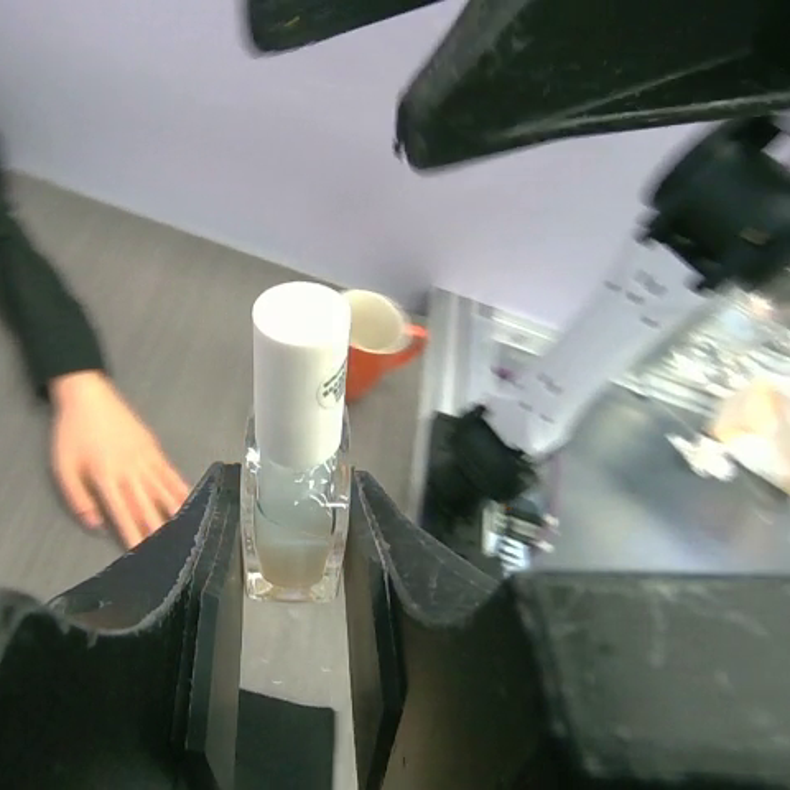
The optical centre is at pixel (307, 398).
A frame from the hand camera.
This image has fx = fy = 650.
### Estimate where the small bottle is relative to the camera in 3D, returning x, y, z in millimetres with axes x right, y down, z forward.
(-2, 8, 111)

